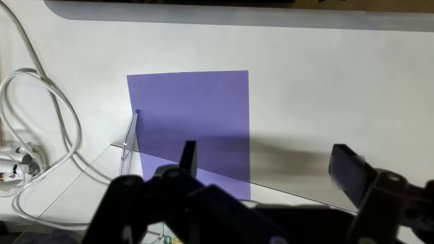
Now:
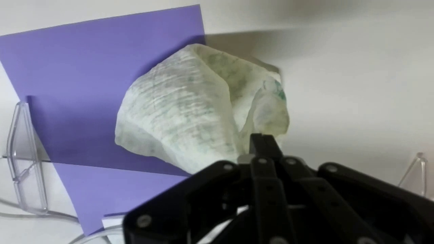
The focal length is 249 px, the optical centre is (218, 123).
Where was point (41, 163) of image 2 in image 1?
[132, 152]
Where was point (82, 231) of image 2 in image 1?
hidden
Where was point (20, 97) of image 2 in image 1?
[132, 109]
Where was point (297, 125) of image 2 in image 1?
[300, 150]
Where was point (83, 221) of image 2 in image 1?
hidden
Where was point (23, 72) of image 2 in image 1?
[139, 96]
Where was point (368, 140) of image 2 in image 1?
hidden
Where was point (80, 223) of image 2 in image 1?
hidden
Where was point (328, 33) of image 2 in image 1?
[324, 94]
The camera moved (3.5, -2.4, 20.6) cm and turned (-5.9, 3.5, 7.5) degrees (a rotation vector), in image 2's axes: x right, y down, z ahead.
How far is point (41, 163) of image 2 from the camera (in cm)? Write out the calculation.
In image 1: (132, 152)
Lens distortion: small
Without the rotation = (132, 152) rotated by (5.9, -3.5, -7.5) degrees = (118, 139)
Disparity in x = 118 − 41 = 77 px
Pixels from centre = 118 − 218 = -100 px
Depth = (focal length × move right − pixels from centre × move ahead) / disparity = (249 × 3.5 − (-100) × 20.6) / 77 = (871.5 − (-2060)) / 77 = 2931.5 / 77 = 38.1 cm
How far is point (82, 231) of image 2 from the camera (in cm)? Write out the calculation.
In image 1: hidden, so can't triangulate
Depth ≈ 43.4 cm
